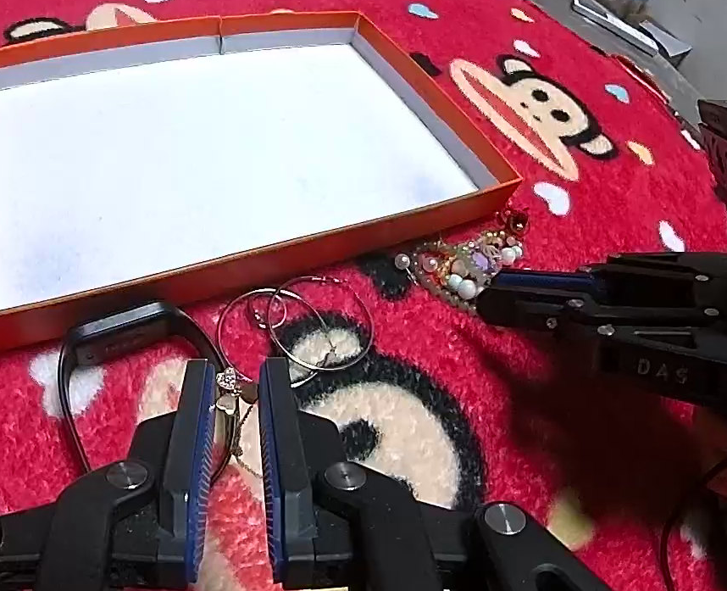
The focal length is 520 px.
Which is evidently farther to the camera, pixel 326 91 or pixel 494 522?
pixel 326 91

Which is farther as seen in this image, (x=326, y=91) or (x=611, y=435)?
(x=326, y=91)

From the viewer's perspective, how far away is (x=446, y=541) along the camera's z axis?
0.08 meters

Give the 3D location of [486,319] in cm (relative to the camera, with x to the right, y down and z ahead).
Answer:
(5.9, 1.2, 24.4)

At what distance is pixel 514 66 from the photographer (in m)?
0.45

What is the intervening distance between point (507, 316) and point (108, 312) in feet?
0.56

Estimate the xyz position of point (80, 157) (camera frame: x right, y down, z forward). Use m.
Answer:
(-0.149, -0.073, 0.241)

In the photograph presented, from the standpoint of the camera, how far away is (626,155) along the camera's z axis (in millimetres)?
421

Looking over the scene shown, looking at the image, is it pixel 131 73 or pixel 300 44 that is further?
pixel 300 44

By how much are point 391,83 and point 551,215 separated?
0.15m

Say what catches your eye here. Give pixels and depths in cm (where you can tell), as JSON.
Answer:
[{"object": "black band", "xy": [120, 326]}, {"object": "orange tray", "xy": [222, 271], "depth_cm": 20.7}, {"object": "fine chain", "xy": [230, 394]}]

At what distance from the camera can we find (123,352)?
19.4 centimetres

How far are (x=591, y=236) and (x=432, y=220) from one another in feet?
0.48

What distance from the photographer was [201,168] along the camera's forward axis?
0.863 ft

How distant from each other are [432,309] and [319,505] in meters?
0.19

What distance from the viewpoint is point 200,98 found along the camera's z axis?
0.29 meters

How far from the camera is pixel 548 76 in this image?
1.519 ft

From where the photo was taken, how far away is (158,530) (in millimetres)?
70
